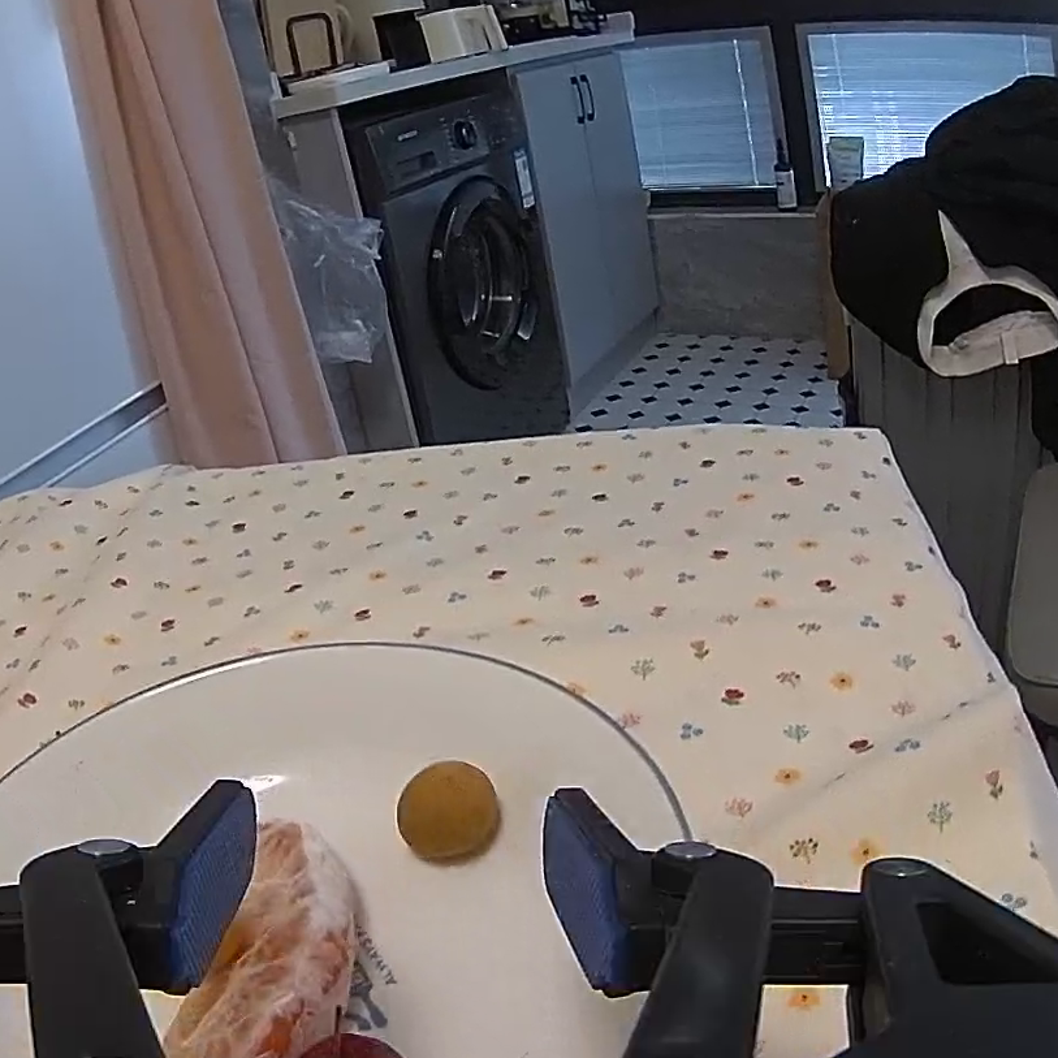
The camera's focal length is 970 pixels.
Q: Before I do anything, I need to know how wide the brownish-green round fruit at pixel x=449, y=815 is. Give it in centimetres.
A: 2.7cm
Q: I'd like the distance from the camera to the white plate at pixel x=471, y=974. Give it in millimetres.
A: 221mm
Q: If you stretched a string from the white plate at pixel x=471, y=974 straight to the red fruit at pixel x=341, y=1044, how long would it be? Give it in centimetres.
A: 3.8cm
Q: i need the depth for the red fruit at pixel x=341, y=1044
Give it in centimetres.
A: 20.1cm
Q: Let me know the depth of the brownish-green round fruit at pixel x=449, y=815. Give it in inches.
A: 9.7in
